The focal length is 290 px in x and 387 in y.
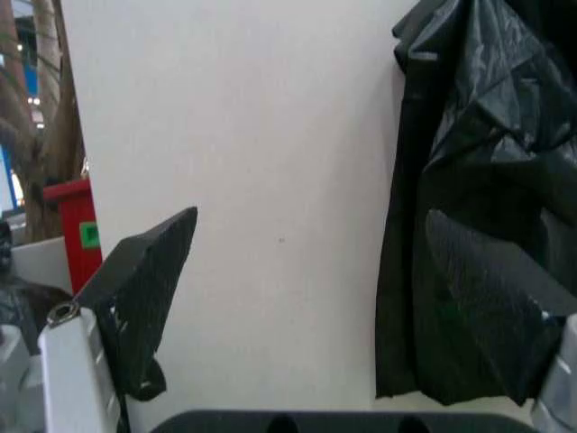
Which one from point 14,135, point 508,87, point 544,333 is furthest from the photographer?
point 14,135

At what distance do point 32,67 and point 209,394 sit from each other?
2.603 feet

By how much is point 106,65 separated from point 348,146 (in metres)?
0.347

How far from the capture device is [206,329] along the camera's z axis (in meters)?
0.453

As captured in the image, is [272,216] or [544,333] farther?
[272,216]

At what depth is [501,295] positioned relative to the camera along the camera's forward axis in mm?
77

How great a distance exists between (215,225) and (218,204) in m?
0.025

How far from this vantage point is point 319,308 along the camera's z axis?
44.8cm

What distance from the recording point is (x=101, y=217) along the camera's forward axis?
1.408ft

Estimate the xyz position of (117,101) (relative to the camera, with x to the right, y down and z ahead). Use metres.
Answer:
(-0.237, -0.125, 0.408)

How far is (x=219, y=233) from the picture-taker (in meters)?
0.433

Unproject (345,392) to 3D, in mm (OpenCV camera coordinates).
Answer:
(95, 206, 466)

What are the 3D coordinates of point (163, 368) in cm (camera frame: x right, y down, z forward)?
(-19.5, 17.6, 46.3)

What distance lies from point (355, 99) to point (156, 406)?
0.471 meters

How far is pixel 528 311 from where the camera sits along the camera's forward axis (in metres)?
0.069

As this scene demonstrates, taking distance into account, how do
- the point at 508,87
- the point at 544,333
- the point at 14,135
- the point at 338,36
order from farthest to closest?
the point at 14,135 > the point at 338,36 > the point at 508,87 > the point at 544,333

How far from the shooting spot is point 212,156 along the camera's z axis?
41.8 centimetres

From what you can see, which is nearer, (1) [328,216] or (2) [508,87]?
(2) [508,87]

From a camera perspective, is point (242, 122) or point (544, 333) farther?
point (242, 122)

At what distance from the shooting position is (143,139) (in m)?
0.415

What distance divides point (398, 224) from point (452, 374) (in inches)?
7.17

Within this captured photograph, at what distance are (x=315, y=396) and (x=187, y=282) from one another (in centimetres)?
24.2

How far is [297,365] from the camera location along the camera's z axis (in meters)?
0.461
